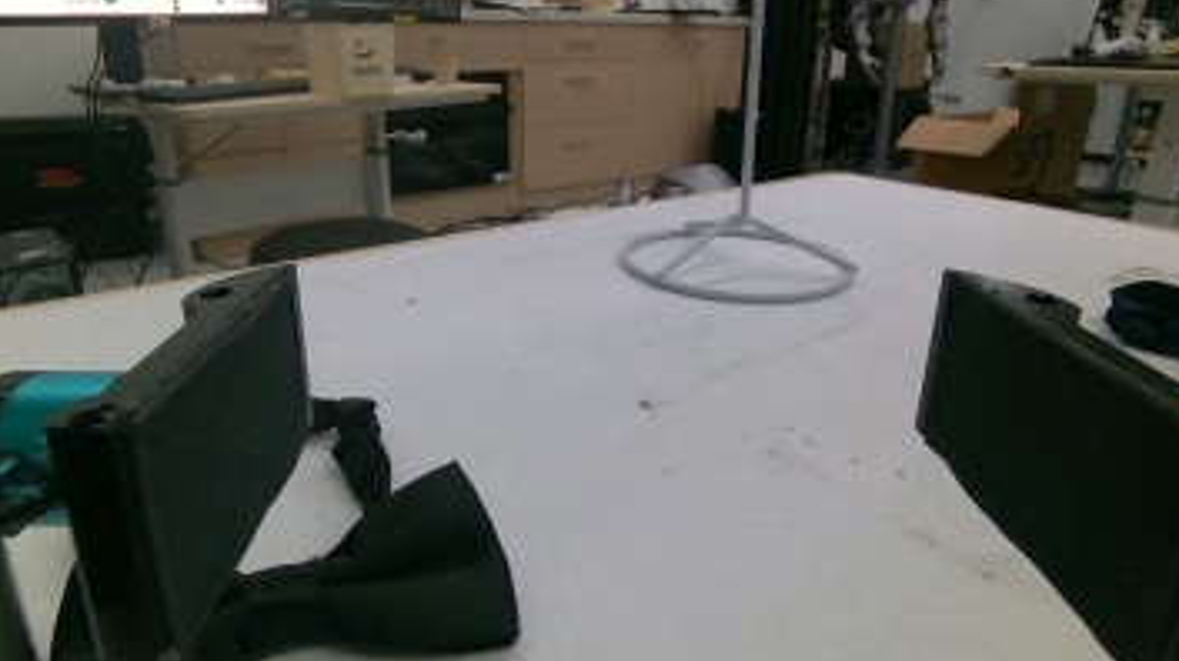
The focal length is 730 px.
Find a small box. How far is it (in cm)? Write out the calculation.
Pixel: (345, 48)
Edges: (308, 60), (392, 60)
Apparent size = 392 − 308 = 84 px
Real size ≈ 17.4 cm
Distance = focal length × real size ÷ apparent size = 730 × 17.4 ÷ 84 = 151.2 cm
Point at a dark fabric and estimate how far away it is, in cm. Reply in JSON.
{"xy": [1177, 322], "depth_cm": 30.6}
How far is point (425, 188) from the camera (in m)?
2.880
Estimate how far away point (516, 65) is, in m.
2.883
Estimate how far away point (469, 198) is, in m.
2.971
